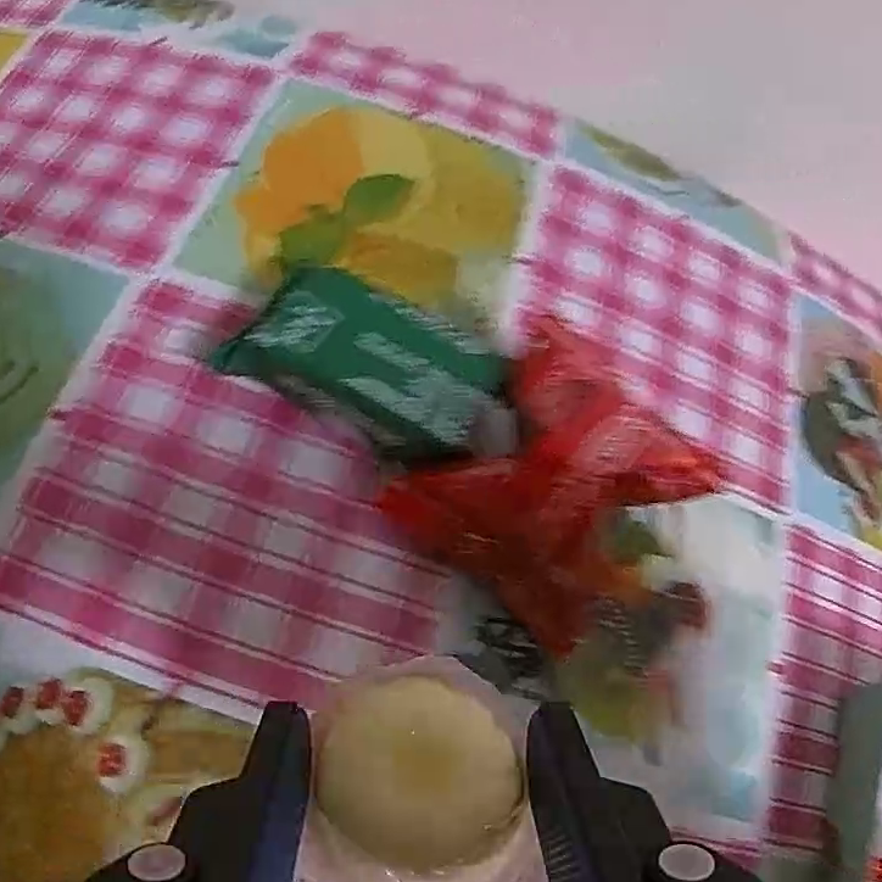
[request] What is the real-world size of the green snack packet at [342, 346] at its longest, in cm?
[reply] Around 7.0 centimeters, longest side.
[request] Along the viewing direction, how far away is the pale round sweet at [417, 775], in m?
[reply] Roughly 0.098 meters.
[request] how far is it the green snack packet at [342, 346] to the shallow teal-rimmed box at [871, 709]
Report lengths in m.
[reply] It comes to 0.211 meters.
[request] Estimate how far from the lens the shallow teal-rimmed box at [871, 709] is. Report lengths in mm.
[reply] The depth is 217 millimeters.
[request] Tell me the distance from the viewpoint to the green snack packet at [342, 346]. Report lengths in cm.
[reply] 20.9 centimeters, roughly.
